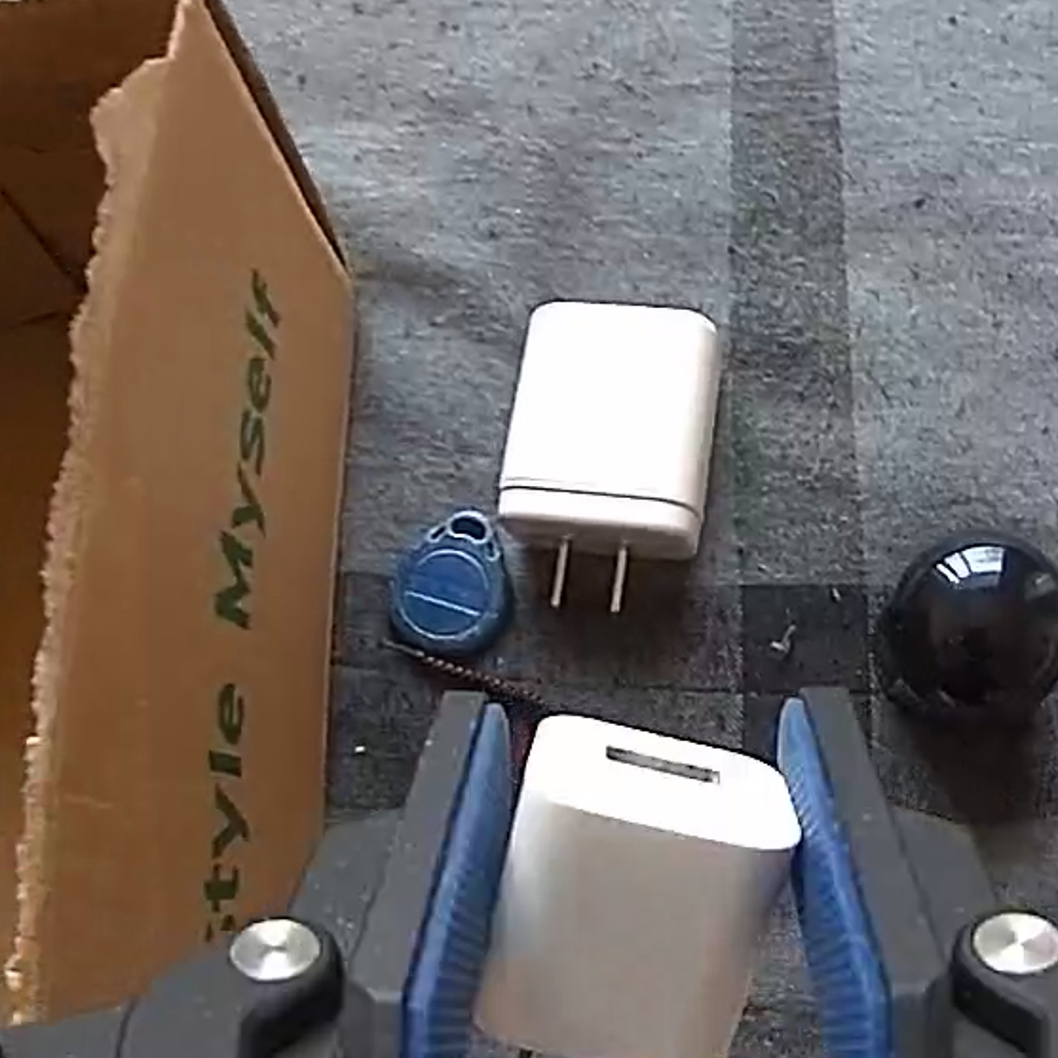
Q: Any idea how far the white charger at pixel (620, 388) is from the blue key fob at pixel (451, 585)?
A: 0.057 m
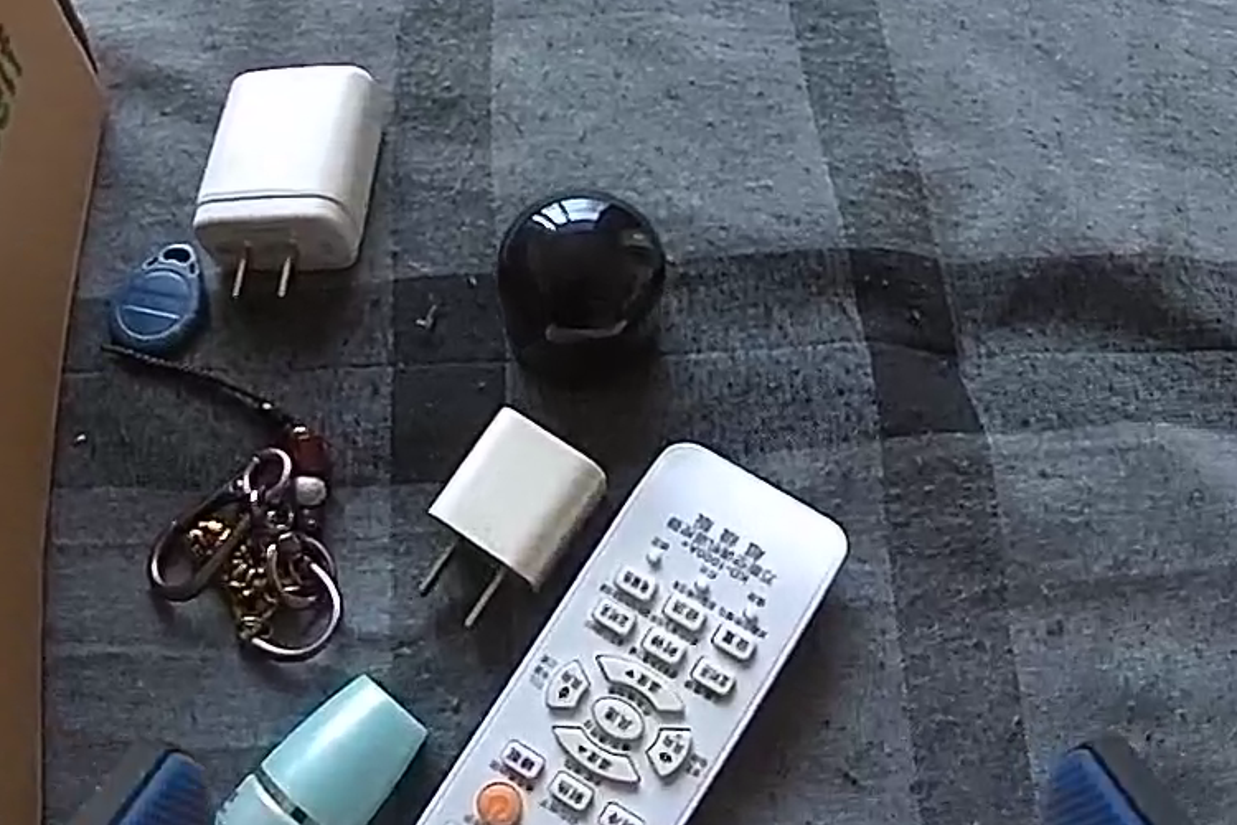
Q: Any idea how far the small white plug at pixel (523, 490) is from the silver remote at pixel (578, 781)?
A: 0.061 m
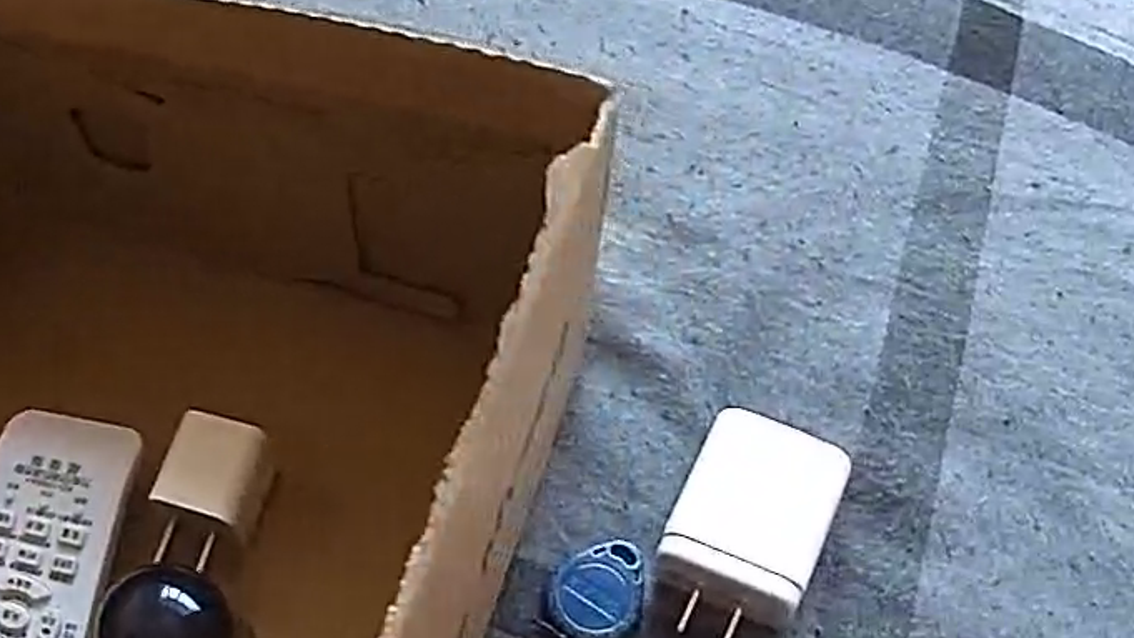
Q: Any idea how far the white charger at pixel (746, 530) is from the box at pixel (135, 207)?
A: 0.222 m
